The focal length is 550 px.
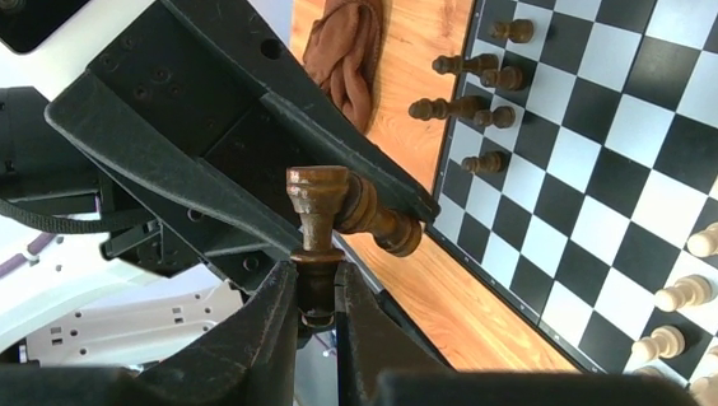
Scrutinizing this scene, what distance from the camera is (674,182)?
0.29 m

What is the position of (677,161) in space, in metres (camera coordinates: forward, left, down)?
(0.283, -0.163, -0.021)

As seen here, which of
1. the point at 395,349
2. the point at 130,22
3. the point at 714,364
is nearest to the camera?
the point at 395,349

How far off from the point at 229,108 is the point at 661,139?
22.6 cm

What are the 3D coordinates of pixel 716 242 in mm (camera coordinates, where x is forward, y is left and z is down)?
(252, -162, 18)

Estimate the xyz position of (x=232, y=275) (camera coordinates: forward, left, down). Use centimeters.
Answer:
(21.8, 5.1, 2.9)

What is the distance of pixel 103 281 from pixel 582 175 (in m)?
0.31

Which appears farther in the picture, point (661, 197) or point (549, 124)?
point (549, 124)

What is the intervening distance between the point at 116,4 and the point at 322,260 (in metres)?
0.13

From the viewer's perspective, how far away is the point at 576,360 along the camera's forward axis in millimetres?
356

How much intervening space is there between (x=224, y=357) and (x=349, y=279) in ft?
0.16

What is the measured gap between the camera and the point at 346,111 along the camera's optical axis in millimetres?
576

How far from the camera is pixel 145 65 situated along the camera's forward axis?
0.18 m

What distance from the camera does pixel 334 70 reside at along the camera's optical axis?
567 mm

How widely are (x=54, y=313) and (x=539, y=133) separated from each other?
1.145 feet

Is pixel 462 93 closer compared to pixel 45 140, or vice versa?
pixel 45 140

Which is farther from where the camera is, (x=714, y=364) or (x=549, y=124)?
(x=549, y=124)

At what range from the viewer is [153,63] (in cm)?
18.6

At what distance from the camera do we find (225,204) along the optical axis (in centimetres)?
17.1

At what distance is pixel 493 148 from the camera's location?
1.312 ft

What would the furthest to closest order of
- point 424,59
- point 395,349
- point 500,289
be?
1. point 424,59
2. point 500,289
3. point 395,349

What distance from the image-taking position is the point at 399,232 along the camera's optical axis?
0.17 m

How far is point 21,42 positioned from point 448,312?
1.307 feet
